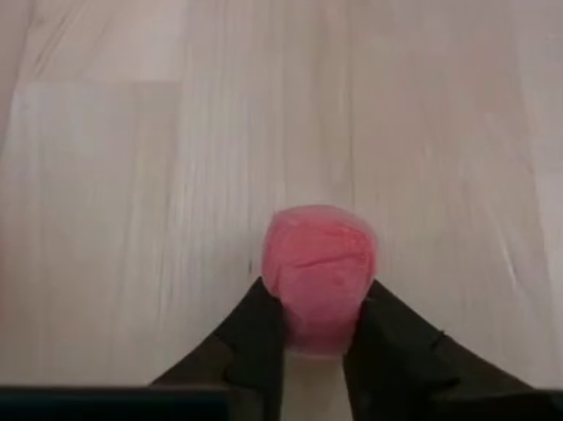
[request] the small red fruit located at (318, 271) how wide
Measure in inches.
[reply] Around 0.8 inches across.
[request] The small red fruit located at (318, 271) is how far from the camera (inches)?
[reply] The camera is 3.5 inches from the small red fruit located at (318, 271).
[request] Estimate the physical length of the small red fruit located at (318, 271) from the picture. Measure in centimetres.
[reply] My estimate is 2.9 centimetres.
